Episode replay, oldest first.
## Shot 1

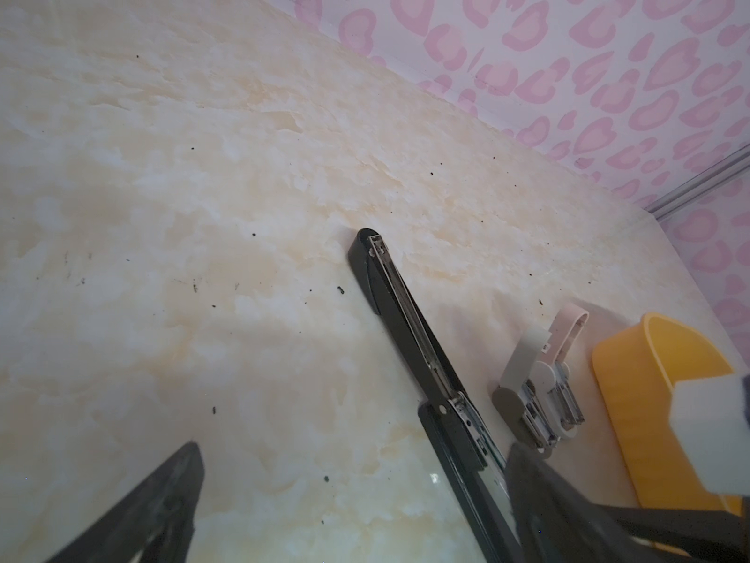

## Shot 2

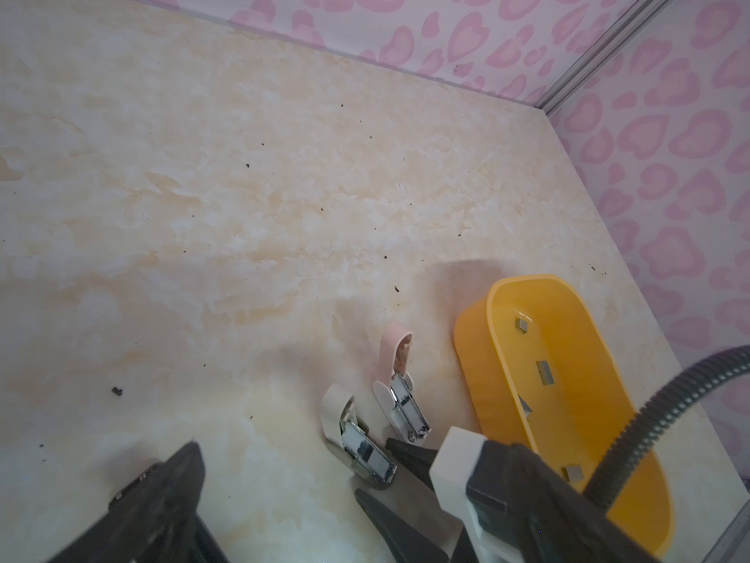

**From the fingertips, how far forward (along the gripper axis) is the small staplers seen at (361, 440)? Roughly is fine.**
108 mm

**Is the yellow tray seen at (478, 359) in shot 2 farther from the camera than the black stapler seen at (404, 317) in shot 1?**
yes

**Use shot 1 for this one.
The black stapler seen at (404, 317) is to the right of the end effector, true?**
yes

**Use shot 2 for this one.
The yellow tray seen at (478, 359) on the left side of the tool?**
no

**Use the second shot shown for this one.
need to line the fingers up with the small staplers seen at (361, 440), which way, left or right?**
right

